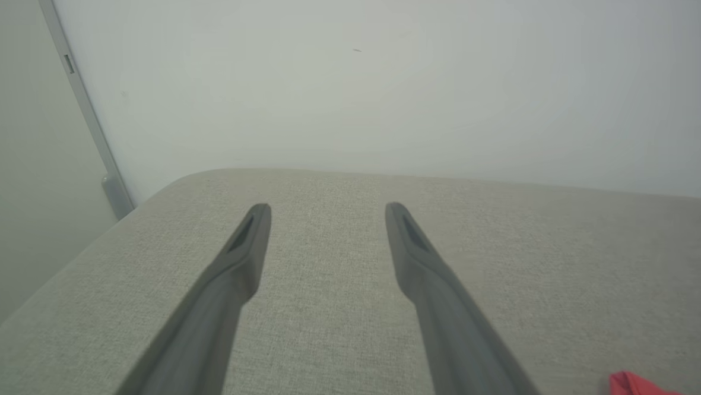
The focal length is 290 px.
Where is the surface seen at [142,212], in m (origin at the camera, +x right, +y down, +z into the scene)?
(-0.279, 0.020, 0.375)

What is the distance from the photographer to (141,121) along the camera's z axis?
655 millimetres

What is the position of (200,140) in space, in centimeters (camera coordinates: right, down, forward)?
(-35.0, -13.3, 65.8)

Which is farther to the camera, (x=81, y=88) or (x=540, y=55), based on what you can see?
(x=81, y=88)

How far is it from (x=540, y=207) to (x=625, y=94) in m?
0.335

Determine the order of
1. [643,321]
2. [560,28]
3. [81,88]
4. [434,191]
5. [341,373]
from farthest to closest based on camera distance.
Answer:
[81,88] → [560,28] → [434,191] → [643,321] → [341,373]

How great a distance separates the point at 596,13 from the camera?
44.5 centimetres

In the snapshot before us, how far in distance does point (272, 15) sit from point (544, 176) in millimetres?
608

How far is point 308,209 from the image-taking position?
36.2 cm

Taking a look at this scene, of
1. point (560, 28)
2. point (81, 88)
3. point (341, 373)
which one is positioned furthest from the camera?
point (81, 88)

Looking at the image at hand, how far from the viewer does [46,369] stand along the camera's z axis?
192 mm

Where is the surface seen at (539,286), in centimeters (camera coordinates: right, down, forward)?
(16.4, 7.7, 25.7)

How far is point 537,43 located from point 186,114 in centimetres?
69.8

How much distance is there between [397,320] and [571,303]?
0.146 m

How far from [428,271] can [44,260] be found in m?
0.891

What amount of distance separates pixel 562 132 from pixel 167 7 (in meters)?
0.782

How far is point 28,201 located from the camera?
0.556 meters

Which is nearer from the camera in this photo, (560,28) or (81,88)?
(560,28)

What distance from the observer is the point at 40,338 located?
0.695ft

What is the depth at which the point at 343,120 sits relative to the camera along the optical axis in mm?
586

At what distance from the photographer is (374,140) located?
1.968 ft

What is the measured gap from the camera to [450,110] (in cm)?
55.0
